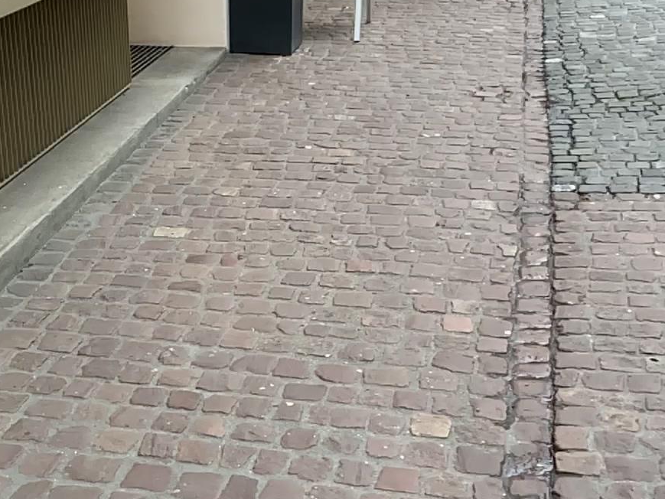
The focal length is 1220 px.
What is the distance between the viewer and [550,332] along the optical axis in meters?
3.37

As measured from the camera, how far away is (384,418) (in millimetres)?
2918

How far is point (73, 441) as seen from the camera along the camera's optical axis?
9.13 feet

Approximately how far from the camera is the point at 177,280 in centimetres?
364

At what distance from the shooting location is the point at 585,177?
4.55m

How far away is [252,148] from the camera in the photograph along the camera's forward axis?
4.85 meters

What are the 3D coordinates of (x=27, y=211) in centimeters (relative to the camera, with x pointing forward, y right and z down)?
(396, -100, -12)

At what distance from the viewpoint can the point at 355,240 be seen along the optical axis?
397 cm

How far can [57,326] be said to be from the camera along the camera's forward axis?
334cm

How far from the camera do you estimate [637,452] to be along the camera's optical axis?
9.07ft
